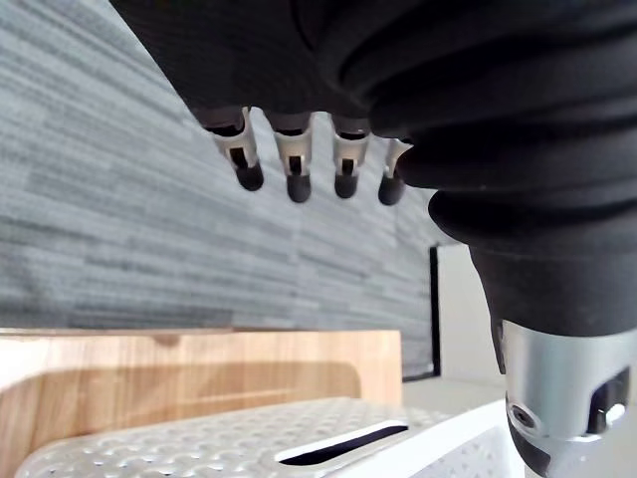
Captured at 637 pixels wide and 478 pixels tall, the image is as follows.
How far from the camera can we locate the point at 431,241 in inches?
61.49

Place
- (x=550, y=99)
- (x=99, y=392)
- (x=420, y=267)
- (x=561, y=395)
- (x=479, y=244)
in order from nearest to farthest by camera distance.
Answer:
1. (x=550, y=99)
2. (x=479, y=244)
3. (x=561, y=395)
4. (x=99, y=392)
5. (x=420, y=267)

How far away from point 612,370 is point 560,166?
0.230 feet

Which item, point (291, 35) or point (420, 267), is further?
point (420, 267)

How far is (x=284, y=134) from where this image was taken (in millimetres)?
134

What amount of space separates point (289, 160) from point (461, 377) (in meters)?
1.416

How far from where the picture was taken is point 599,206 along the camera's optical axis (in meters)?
0.052

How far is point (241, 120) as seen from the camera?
11.8 centimetres

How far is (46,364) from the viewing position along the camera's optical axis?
0.134 m

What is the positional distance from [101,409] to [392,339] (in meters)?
0.288

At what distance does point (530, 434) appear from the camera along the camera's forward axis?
0.105m

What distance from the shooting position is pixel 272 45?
0.066 metres

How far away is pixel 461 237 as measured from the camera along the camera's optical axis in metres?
0.074

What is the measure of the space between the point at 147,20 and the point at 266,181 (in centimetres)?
72.9

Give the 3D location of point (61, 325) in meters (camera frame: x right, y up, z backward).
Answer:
(-0.389, -0.111, -0.441)

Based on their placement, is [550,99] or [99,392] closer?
[550,99]

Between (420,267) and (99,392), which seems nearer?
(99,392)

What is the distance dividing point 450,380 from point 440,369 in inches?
2.64

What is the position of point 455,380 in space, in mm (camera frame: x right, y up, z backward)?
(555, -568, -1300)

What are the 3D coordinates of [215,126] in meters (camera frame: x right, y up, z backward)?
(-0.043, 0.047, -0.117)

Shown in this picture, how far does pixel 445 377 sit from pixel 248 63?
1.500 m

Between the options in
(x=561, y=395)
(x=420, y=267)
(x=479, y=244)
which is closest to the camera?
(x=479, y=244)

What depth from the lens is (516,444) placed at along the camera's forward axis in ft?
0.378
